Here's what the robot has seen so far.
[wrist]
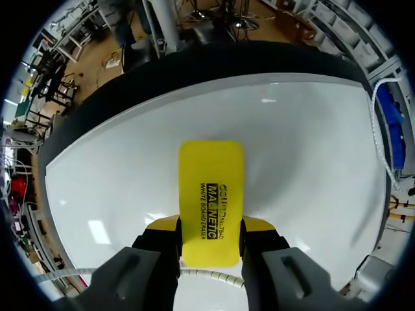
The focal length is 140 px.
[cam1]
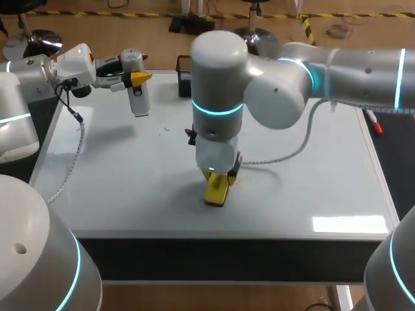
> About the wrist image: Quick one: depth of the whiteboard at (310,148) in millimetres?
132
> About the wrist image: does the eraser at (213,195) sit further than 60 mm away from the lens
Yes.
